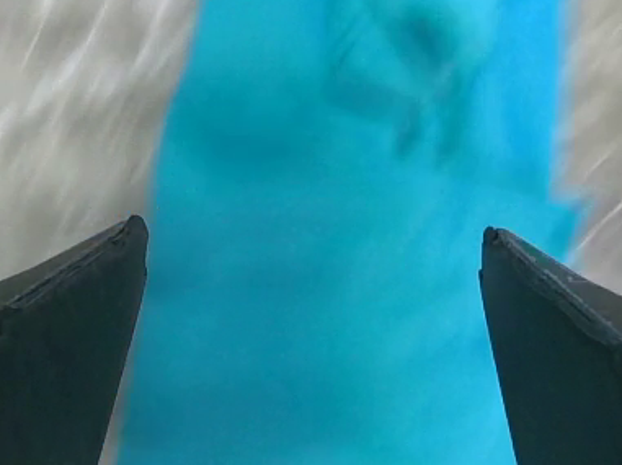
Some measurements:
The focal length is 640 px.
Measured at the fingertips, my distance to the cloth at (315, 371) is 141 mm.
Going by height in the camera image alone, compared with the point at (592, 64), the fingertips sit lower.
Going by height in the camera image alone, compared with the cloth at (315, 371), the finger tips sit higher.
